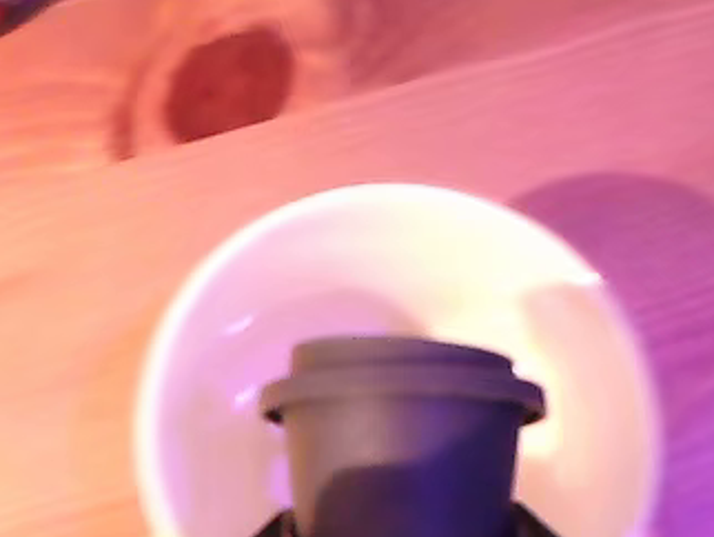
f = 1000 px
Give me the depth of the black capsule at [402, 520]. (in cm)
~10.7 cm
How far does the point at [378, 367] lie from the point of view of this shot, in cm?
~10.6 cm
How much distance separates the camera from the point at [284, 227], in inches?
~6.8 in
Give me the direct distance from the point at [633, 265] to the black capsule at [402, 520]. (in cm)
~16.1 cm
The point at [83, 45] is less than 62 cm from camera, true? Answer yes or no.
yes
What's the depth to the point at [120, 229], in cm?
~25.7 cm
